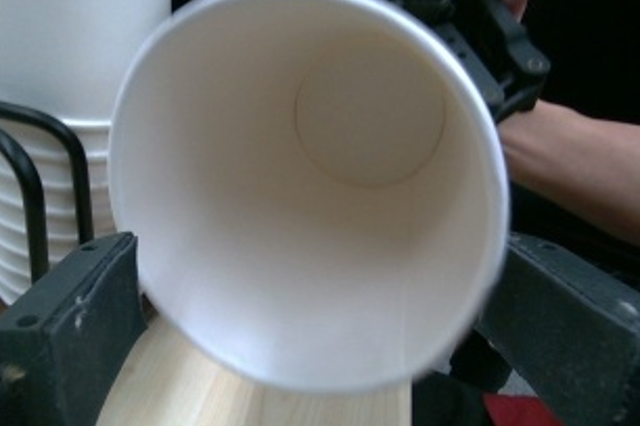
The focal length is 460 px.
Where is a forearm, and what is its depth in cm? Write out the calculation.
Position in the image: (620, 172)
Endpoints: (596, 227), (622, 123)
Size in the image = √((622 - 596)² + (227 - 123)²) = 107 px
Actual size ≈ 7.4 cm
Depth = focal length × actual size / size in the image = 460 × 7.4 / 107 = 31.8 cm
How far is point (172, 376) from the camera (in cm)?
23.7
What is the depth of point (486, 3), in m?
0.18
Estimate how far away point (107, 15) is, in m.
0.16
